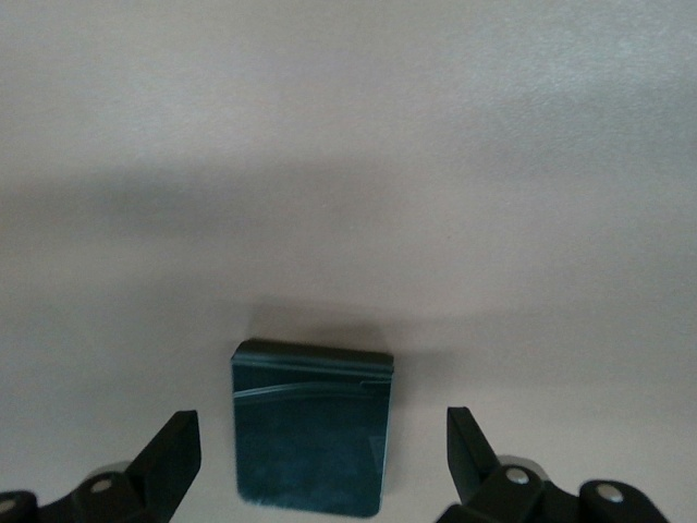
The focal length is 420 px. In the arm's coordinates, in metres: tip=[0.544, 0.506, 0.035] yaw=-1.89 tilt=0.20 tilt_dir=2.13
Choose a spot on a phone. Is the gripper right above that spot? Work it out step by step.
Phone: pixel (313, 432)
Where the gripper would land: (331, 389)
Gap right in the picture ≈ -0.008 m
Gap up in the picture ≈ -0.023 m
Picture right, in the arm's axes = (cos(yaw), sin(yaw)) = (cos(-1.89), sin(-1.89)) = (-0.314, -0.949)
Picture up, in the arm's axes = (-sin(yaw), cos(yaw)) = (0.949, -0.314)
Move = gap right × picture right + gap up × picture up = -0.008 × (-0.314, -0.949) + (-0.023) × (0.949, -0.314) = (-0.019, 0.015) m
Goal = tip + move = (0.544, 0.506) + (-0.019, 0.015) = (0.525, 0.521) m
Length of the move = √((-0.019)² + 0.015²) = 0.024 m
Lined up (within 0.02 m)? 0.024 ≥ 0.02, so no
